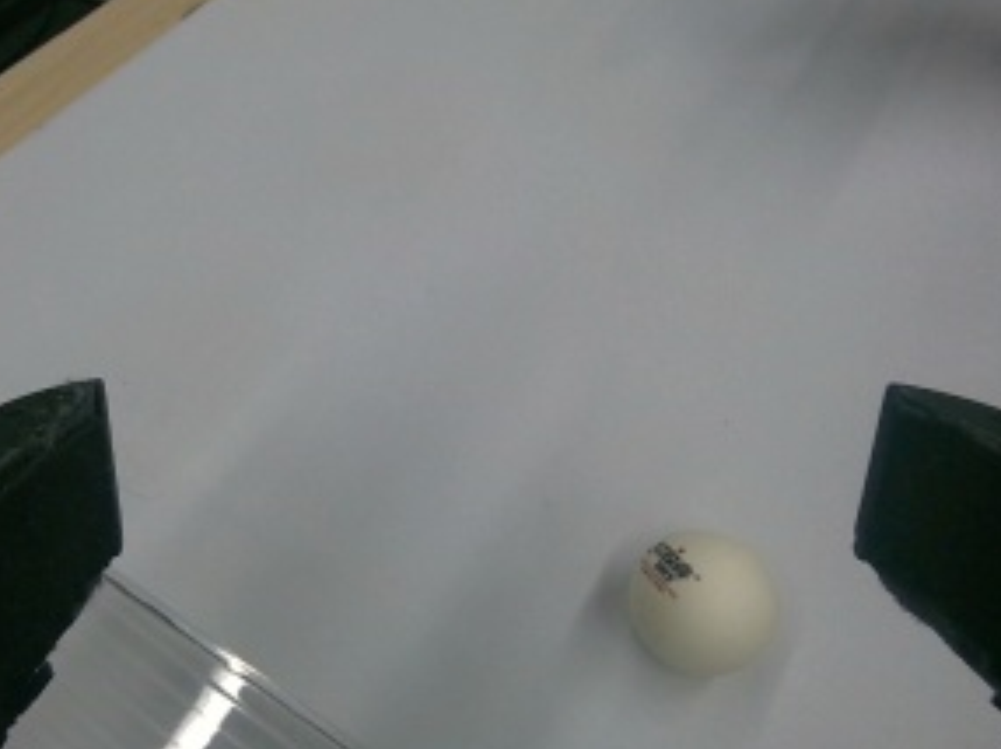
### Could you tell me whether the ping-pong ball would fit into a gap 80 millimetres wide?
Yep.

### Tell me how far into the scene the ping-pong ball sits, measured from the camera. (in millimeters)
Approximately 199 millimetres.

